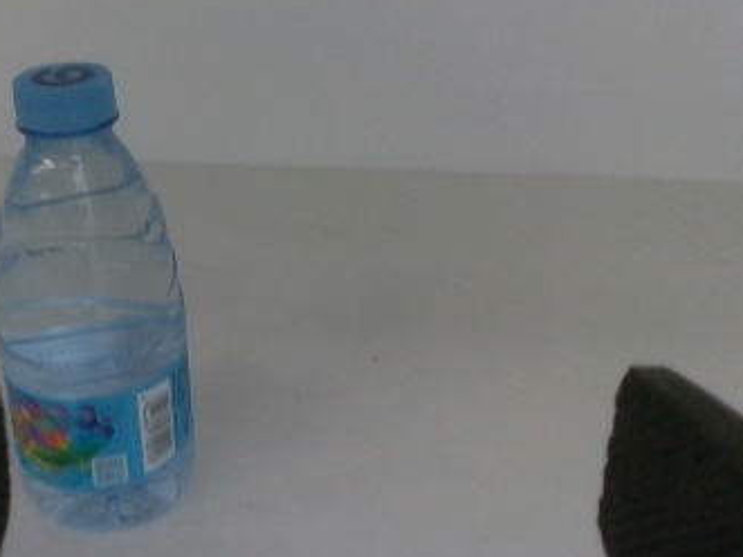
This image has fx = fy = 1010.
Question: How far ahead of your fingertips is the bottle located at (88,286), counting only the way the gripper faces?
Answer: 0.19 m.

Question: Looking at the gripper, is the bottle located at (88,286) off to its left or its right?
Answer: Left.

